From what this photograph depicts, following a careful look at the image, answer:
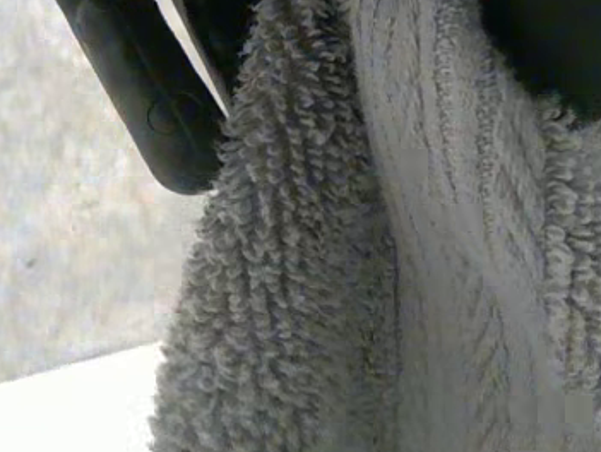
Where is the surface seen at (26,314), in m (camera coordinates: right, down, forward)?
(-0.237, 0.076, 0.621)

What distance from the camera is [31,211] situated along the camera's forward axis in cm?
60.2

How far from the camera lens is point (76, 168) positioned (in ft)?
1.98

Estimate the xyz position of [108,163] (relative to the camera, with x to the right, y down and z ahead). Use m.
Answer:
(-0.167, -0.056, 0.611)

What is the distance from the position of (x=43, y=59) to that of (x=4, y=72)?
3.2 centimetres

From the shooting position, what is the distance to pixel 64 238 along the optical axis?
0.61 metres

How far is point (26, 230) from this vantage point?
0.60 meters

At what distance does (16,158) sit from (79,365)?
0.632 ft

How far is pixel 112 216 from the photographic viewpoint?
24.51 inches

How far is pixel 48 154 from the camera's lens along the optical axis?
0.59m

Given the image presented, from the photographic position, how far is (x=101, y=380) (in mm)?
599

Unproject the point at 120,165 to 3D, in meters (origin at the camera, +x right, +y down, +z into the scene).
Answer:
(-0.158, -0.055, 0.615)

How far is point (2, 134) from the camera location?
581 millimetres

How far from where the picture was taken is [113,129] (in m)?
0.60
